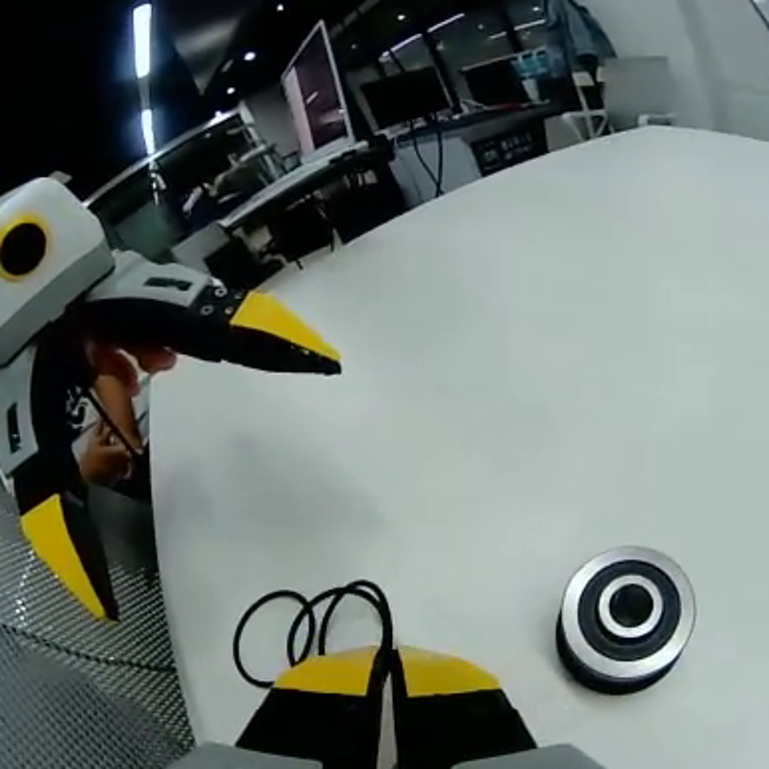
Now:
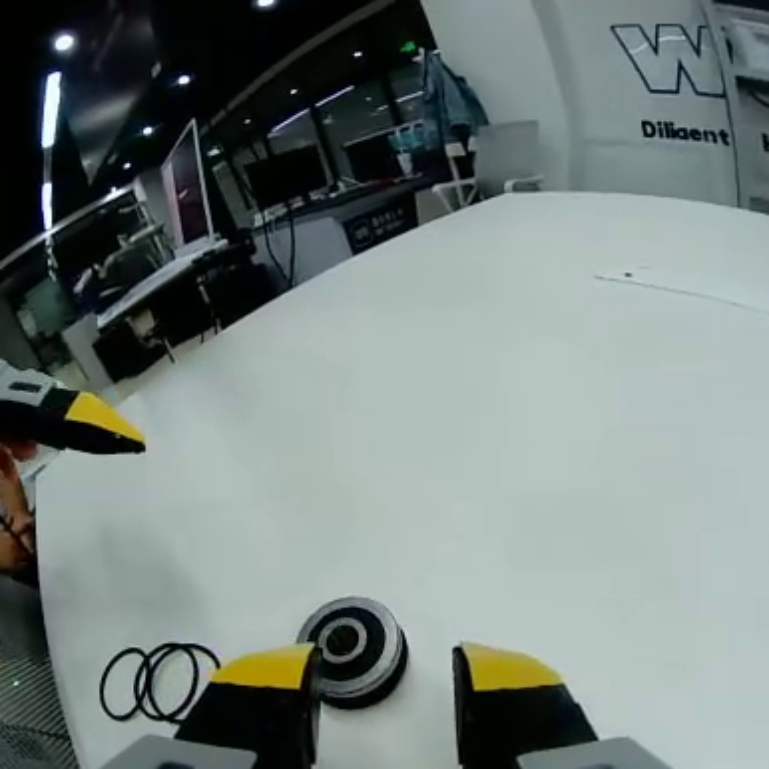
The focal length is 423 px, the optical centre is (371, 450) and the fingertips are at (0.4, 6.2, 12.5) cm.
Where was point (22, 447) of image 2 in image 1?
[156, 357]
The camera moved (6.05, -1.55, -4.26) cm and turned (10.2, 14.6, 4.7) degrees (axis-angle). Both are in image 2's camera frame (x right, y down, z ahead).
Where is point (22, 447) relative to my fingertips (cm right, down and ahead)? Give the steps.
Match in image 1: (156, 357)
Lens distortion: too large to triangulate
Estimated depth ≈ 19.4 cm
Right of the camera ≈ -21.3 cm
Down from the camera ≈ -0.2 cm
From the fingertips = (right, down, depth) - fingertips = (-21.3, -0.2, 19.4) - (0.4, 6.2, 12.5) = (-21.7, -6.4, 6.9) cm
Would closing now pinch that exact spot? no
